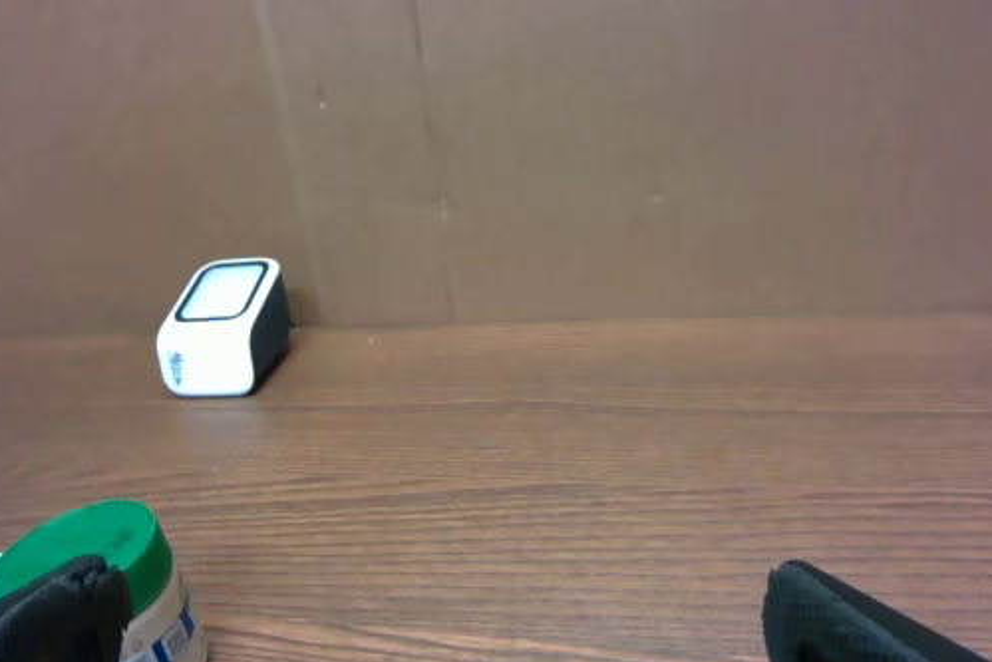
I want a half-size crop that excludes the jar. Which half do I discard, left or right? left
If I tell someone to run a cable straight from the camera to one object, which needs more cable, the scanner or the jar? the scanner
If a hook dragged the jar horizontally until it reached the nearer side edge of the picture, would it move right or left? left
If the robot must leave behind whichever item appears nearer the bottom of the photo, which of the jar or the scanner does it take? the scanner
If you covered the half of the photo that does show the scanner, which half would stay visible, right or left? right
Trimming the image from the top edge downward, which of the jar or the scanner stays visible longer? the jar
